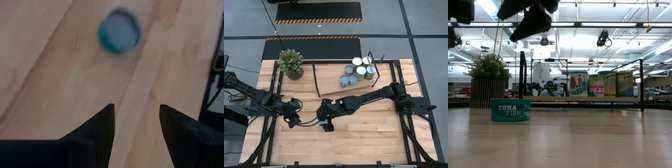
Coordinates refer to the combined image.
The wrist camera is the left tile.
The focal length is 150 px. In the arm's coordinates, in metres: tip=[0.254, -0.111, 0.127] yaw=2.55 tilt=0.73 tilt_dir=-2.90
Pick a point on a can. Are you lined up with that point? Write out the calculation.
Can: at (119, 29)
Spot straight below the gripper: (86, 111)
Offset right in the picture ≈ 0.036 m
Offset up in the picture ≈ 0.124 m
Picture right, in the arm's axes = (cos(yaw), sin(yaw)) = (cos(2.55), sin(2.55)) = (-0.830, 0.558)
Picture up, in the arm's axes = (-sin(yaw), cos(yaw)) = (-0.558, -0.830)
Move = offset right × picture right + offset up × picture up = 0.036 × (-0.830, 0.558) + 0.124 × (-0.558, -0.830) = (-0.099, -0.083) m
Goal = tip + move = (0.254, -0.111) + (-0.099, -0.083) = (0.155, -0.194) m
Distance to move = √((-0.099)² + (-0.083)²) = 0.129 m
Lined up (within 0.02 m)? 0.129 ≥ 0.02, so no
